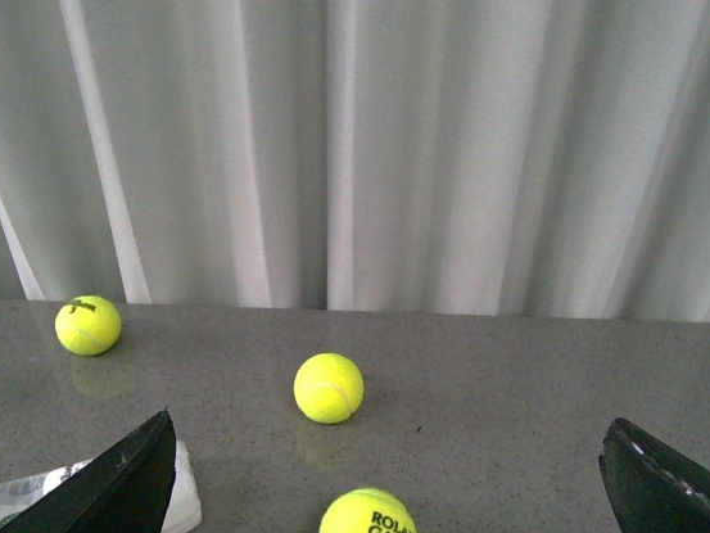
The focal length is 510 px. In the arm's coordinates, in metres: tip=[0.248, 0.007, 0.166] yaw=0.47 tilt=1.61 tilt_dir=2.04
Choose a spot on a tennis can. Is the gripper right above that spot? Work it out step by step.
Tennis can: at (4, 505)
Spot straight below the gripper: below the picture
Gap right in the picture ≈ -0.255 m
Gap up in the picture ≈ 0.181 m
Picture right, in the arm's axes = (cos(yaw), sin(yaw)) = (cos(0.47), sin(0.47)) = (0.892, 0.453)
Picture up, in the arm's axes = (-sin(yaw), cos(yaw)) = (-0.453, 0.892)
Move = gap right · picture right + gap up · picture up = -0.255 · (0.892, 0.453) + 0.181 · (-0.453, 0.892) = (-0.309, 0.046) m
Target = tip + move = (0.248, 0.007) + (-0.309, 0.046) = (-0.061, 0.053) m
Distance to move = √((-0.309)² + 0.046²) = 0.312 m
Lined up (within 0.02 m)? 0.312 ≥ 0.02, so no
